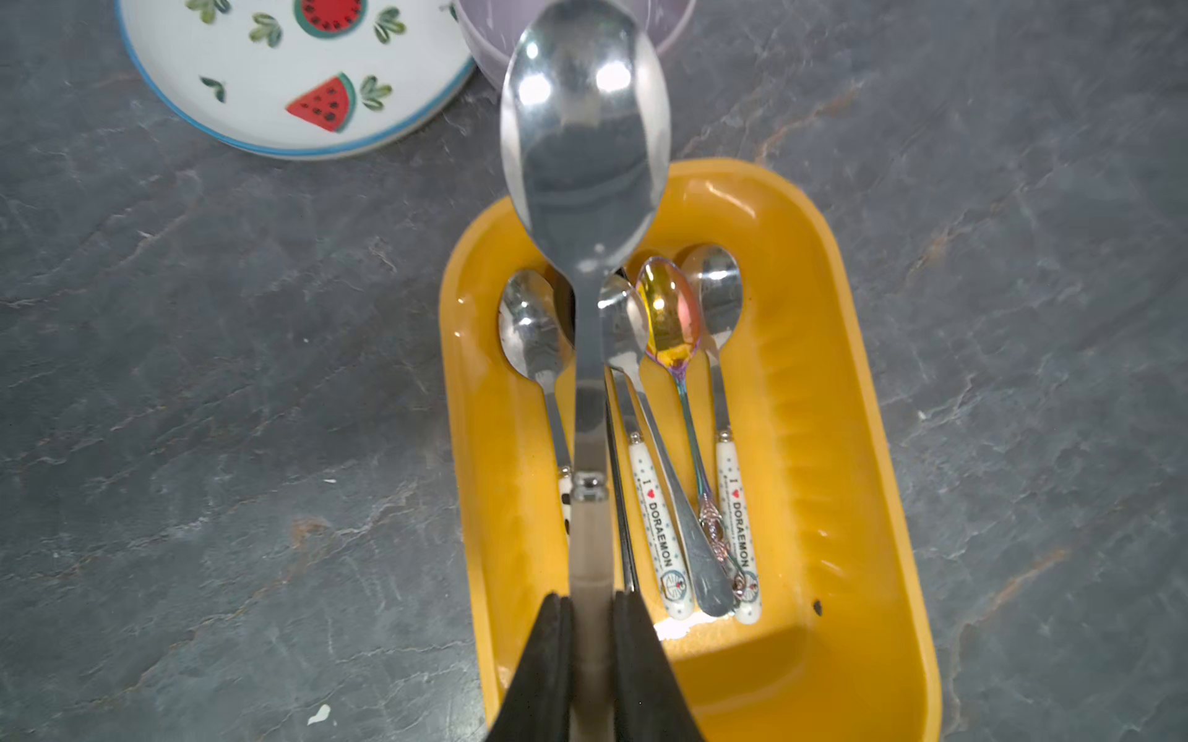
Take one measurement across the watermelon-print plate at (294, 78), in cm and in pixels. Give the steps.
Actual size ≈ 16.7 cm
Opposite edges: (145, 79), (465, 79)
Size in pixels = 465 − 145 = 320 px
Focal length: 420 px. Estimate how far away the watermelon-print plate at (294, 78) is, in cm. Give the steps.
Distance from the camera = focal length × actual size / size in pixels = 420 × 16.7 / 320 = 21.9 cm
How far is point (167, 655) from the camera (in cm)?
20.5
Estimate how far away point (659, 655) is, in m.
0.072
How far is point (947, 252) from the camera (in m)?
0.245
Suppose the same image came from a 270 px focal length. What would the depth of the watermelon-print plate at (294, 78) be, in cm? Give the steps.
Distance from the camera = focal length × actual size / size in pixels = 270 × 16.7 / 320 = 14.1 cm
